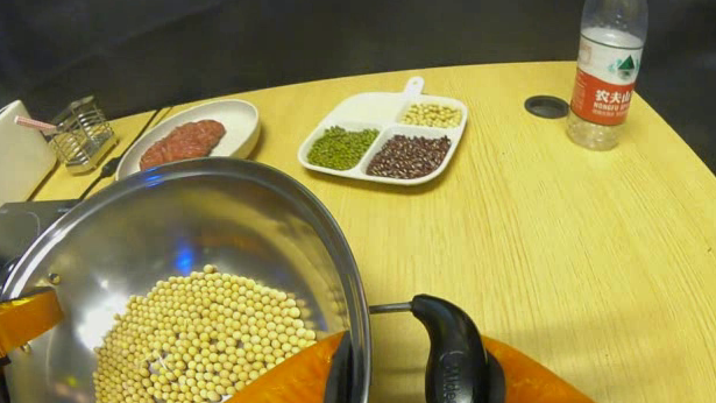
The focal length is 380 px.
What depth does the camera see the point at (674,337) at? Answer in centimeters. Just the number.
16.7
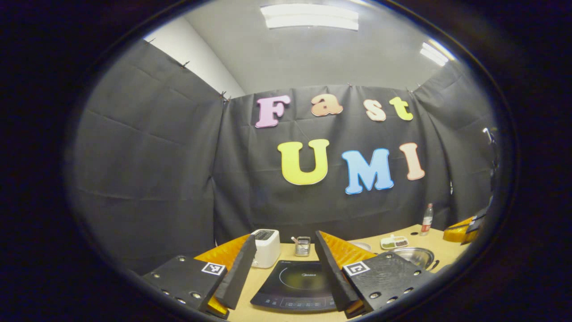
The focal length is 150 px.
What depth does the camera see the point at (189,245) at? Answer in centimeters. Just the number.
59.8
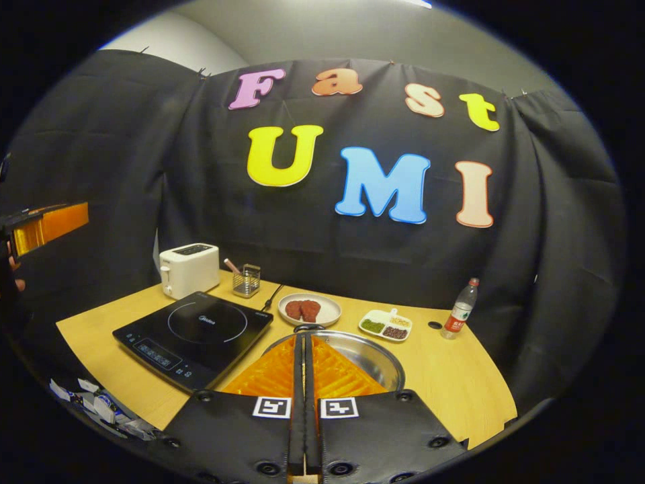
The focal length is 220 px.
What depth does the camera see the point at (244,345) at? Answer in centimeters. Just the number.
38.8
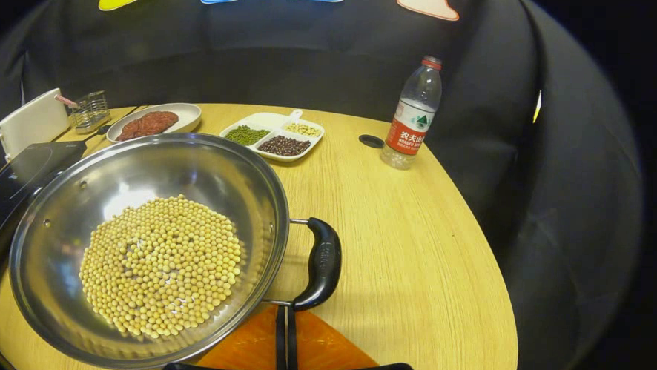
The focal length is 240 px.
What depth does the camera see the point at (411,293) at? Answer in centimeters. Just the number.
21.1
